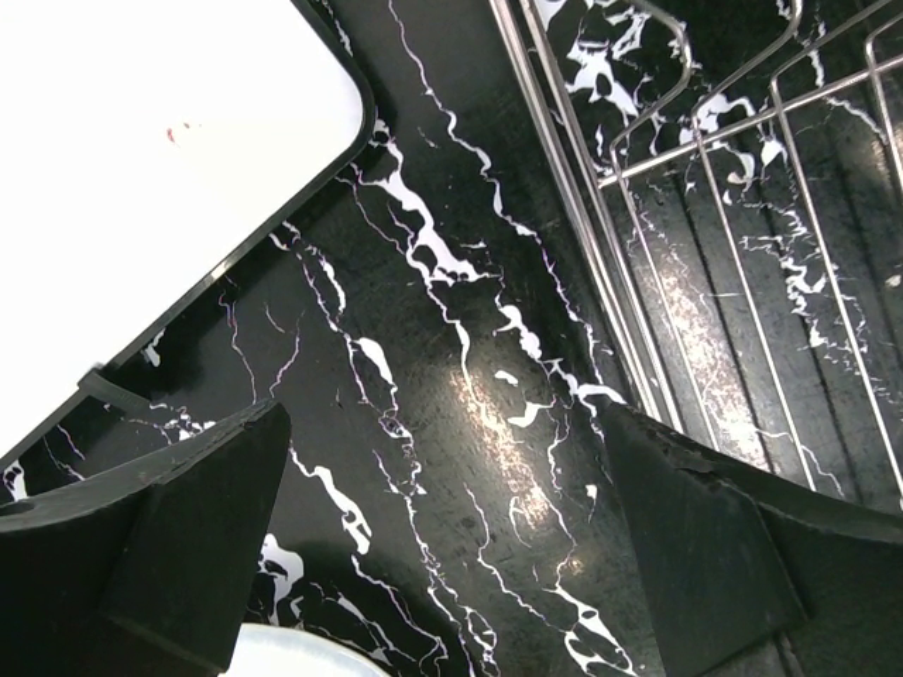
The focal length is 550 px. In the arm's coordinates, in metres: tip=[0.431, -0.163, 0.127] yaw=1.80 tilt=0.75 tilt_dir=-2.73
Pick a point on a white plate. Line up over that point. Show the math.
White plate: at (268, 652)
Going straight down, the gripper lands at: (490, 353)
Error right in the image ≈ -0.102 m
Error up in the image ≈ -0.148 m
Image right, in the arm's axes = (cos(yaw), sin(yaw)) = (cos(1.80), sin(1.80)) = (-0.227, 0.974)
Image up, in the arm's axes = (-sin(yaw), cos(yaw)) = (-0.974, -0.227)
Move = error right × image right + error up × image up = -0.102 × (-0.227, 0.974) + (-0.148) × (-0.974, -0.227) = (0.167, -0.066) m
Target = tip + move = (0.431, -0.163) + (0.167, -0.066) = (0.598, -0.229) m
Length of the move = √(0.167² + (-0.066)²) = 0.180 m
Lined up already (within 0.02 m)? 0.180 ≥ 0.02, so no
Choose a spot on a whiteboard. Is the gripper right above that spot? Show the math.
Whiteboard: at (164, 123)
Going straight down, the gripper lands at: (490, 353)
Error right in the image ≈ -0.127 m
Error up in the image ≈ 0.096 m
Image right, in the arm's axes = (cos(yaw), sin(yaw)) = (cos(1.80), sin(1.80)) = (-0.227, 0.974)
Image up, in the arm's axes = (-sin(yaw), cos(yaw)) = (-0.974, -0.227)
Move = error right × image right + error up × image up = -0.127 × (-0.227, 0.974) + 0.096 × (-0.974, -0.227) = (-0.065, -0.145) m
Target = tip + move = (0.431, -0.163) + (-0.065, -0.145) = (0.366, -0.308) m
Length of the move = √((-0.065)² + (-0.145)²) = 0.159 m
Lined up (within 0.02 m)? 0.159 ≥ 0.02, so no
